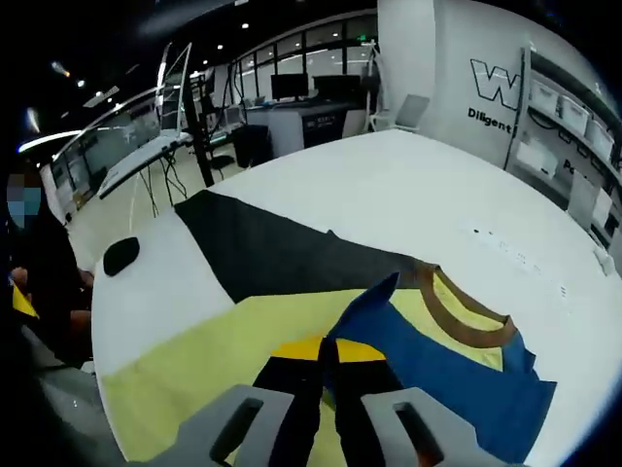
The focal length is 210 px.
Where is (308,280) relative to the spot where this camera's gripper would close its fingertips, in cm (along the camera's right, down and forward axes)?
(-2.6, -1.7, 8.4)

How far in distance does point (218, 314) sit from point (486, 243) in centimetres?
38.0

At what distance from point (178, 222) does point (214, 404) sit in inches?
14.31

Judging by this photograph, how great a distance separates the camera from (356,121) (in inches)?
79.50

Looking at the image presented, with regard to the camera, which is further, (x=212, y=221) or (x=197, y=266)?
(x=212, y=221)

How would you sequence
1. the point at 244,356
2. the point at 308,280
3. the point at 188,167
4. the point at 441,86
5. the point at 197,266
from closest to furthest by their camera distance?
the point at 244,356 < the point at 308,280 < the point at 197,266 < the point at 441,86 < the point at 188,167

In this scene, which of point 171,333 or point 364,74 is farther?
point 364,74

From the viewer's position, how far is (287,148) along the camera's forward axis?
2008mm

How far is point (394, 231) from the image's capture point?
27.4 centimetres

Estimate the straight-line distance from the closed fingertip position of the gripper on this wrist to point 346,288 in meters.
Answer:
0.077

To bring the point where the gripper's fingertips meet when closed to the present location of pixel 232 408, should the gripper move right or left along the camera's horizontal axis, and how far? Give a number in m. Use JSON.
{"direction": "left", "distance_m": 0.039}

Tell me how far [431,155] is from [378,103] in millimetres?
1903

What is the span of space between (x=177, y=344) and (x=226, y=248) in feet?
0.463

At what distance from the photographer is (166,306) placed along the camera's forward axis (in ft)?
0.611

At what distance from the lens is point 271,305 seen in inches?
7.48

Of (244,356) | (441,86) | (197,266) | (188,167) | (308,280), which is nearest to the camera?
(244,356)

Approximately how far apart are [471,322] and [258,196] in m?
0.372

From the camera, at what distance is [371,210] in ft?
1.015

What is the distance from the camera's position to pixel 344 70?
8.177ft

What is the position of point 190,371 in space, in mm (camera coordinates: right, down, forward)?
(-123, 119, 135)

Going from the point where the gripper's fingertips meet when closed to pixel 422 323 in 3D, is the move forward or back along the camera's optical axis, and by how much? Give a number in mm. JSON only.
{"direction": "forward", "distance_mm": 39}

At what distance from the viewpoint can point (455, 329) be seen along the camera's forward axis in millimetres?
156

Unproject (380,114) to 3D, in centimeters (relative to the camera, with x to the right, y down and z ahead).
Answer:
(65.4, -147.3, 194.1)

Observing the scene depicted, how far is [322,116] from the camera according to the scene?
1786mm

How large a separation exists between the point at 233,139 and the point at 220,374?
2.614 metres

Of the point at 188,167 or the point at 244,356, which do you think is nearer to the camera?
the point at 244,356

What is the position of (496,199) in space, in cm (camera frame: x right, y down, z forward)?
(41.3, -10.5, 35.3)
